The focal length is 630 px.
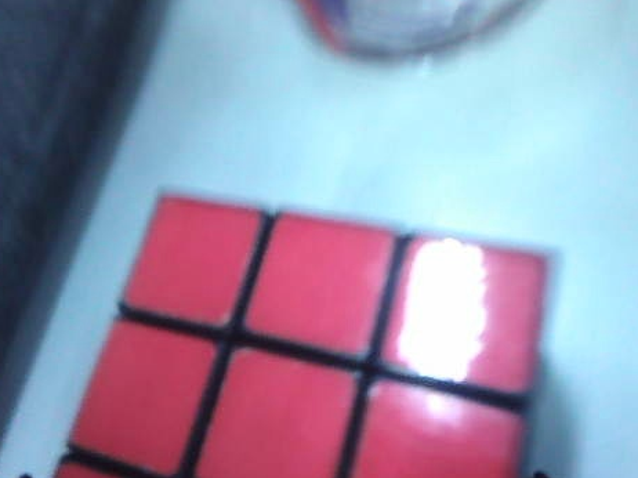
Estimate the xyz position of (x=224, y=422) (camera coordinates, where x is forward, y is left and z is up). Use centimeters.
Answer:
(7.8, 1.2, -2.3)

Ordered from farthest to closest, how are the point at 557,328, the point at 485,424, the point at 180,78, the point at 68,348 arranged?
1. the point at 180,78
2. the point at 68,348
3. the point at 557,328
4. the point at 485,424

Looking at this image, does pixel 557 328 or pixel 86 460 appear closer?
pixel 86 460

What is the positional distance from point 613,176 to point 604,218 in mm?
10

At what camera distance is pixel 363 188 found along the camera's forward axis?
150mm

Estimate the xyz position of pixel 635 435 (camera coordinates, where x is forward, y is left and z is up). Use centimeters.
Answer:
(11.4, -5.8, -3.6)

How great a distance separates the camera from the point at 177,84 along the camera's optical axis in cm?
17.9

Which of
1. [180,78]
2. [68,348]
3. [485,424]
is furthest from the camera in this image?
[180,78]

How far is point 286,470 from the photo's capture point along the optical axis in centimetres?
7.4

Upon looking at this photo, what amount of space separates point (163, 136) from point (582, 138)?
107mm

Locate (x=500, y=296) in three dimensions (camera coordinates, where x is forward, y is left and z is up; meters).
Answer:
(0.074, -0.022, -0.007)

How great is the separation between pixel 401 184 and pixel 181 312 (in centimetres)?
7.6

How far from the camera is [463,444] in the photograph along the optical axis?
0.069m

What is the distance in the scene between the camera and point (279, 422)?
0.076 meters

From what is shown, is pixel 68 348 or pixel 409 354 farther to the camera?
pixel 68 348

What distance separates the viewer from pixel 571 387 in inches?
4.72

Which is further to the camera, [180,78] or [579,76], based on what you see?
[180,78]

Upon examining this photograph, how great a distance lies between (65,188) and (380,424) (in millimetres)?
122

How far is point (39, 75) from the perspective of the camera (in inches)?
6.51

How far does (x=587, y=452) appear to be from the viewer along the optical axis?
0.377 feet

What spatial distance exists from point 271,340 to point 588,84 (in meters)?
0.105

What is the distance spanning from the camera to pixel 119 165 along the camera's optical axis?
0.174 metres

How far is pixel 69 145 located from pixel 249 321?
0.345 ft
